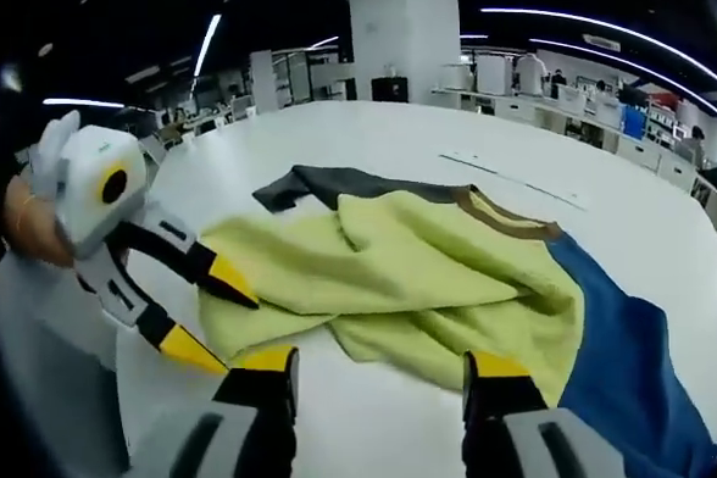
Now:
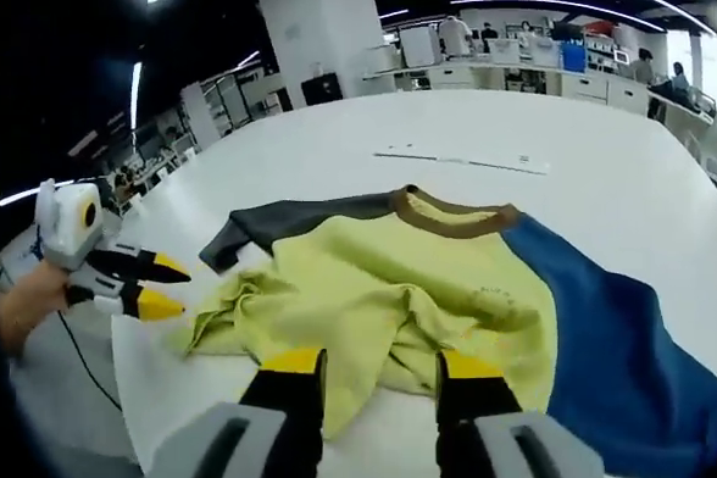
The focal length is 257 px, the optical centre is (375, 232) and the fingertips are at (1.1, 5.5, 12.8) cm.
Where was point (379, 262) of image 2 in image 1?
[437, 236]
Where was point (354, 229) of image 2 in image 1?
[416, 206]
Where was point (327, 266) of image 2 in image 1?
[388, 227]
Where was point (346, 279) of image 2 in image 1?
[405, 242]
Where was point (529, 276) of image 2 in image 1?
[566, 278]
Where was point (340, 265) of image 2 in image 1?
[401, 229]
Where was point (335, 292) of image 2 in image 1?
[394, 248]
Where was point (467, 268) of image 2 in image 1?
[515, 258]
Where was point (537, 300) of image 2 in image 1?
[572, 293]
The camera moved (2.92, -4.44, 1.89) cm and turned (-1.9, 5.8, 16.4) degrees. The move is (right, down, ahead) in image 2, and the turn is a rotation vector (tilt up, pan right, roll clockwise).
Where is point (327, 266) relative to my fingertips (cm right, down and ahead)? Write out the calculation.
Match in image 1: (388, 227)
Lens distortion: small
Corrected for the turn = (388, 227) rotated by (1.9, -5.8, -16.4) degrees = (359, 219)
Shift in y = 219 - 266 = -47 px
Pixels from centre = 219 - 232 = -13 px
Depth = (focal length * move down - pixels from centre * move ahead) / shift = (257 * (-4.44) - (-13) * 1.89) / (-47) = (-1141.08 - (-24.57)) / (-47) = -1116.51 / (-47) = 23.8 cm
Right of the camera = (x - centre x) * depth / focal length = (327 - 375) * 23.8 / 257 = -4.4 cm
Down from the camera = (y - centre y) * depth / focal length = (266 - 232) * 23.8 / 257 = 3.1 cm
Offset = (right, down, depth) - fingertips = (-4.4, 3.1, 23.8) - (1.1, 5.5, 12.8) = (-5.5, -2.4, 11.0) cm
Between the fingers? no
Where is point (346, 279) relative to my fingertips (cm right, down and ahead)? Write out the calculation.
Match in image 1: (405, 242)
Lens distortion: small
Corrected for the turn = (405, 242) rotated by (1.9, -5.8, -16.4) degrees = (380, 228)
Shift in y = 228 - 279 = -51 px
Pixels from centre = 228 - 232 = -4 px
Depth = (focal length * move down - pixels from centre * move ahead) / shift = (257 * (-4.44) - (-4) * 1.89) / (-51) = (-1141.08 - (-7.56)) / (-51) = -1133.52 / (-51) = 22.2 cm
Right of the camera = (x - centre x) * depth / focal length = (346 - 375) * 22.2 / 257 = -2.5 cm
Down from the camera = (y - centre y) * depth / focal length = (279 - 232) * 22.2 / 257 = 4.1 cm
Offset = (right, down, depth) - fingertips = (-2.5, 4.1, 22.2) - (1.1, 5.5, 12.8) = (-3.6, -1.4, 9.4) cm
Between the fingers? no
